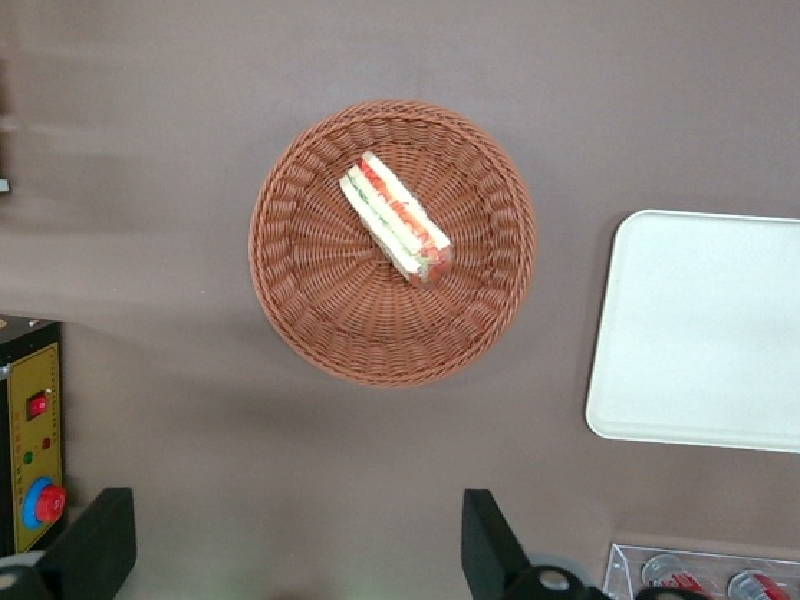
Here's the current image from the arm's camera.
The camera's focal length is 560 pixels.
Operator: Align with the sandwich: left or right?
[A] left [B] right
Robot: B
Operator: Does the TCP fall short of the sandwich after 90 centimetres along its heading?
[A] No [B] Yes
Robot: A
